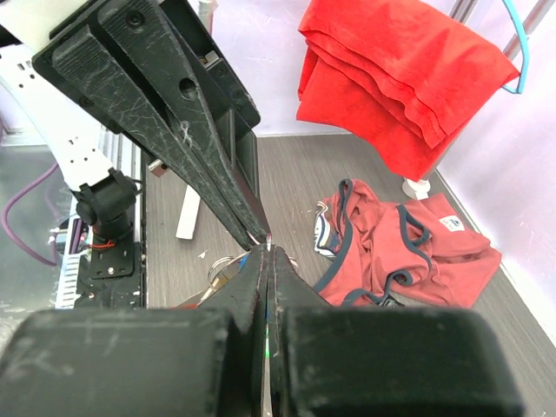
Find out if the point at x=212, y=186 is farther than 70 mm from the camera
yes

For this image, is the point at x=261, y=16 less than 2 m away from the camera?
yes

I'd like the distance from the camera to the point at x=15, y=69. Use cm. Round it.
approximately 41 cm

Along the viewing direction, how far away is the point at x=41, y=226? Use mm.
approximately 619 mm

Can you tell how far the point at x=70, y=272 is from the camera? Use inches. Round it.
approximately 22 in

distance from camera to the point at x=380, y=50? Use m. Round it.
approximately 0.53 m

